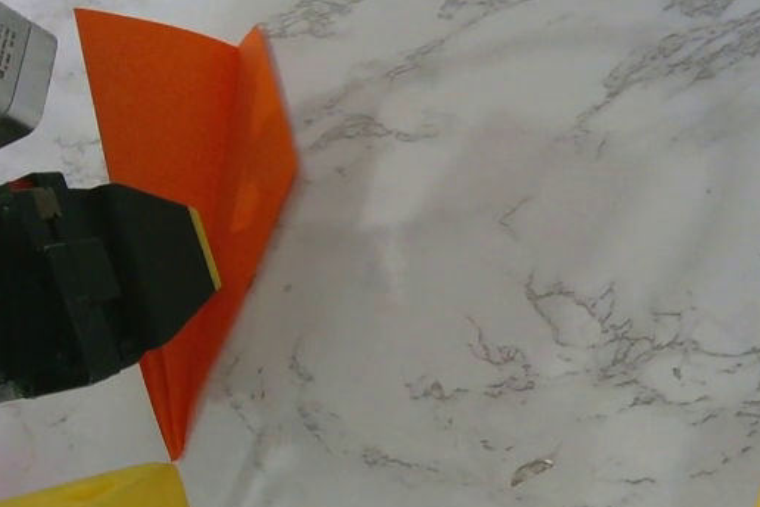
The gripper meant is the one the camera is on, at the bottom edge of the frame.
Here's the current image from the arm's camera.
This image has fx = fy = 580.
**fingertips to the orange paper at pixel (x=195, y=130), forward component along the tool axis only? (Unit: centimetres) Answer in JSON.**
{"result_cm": 19.4}

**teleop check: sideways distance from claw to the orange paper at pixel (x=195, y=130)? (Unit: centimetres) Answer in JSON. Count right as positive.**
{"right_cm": -12.7}

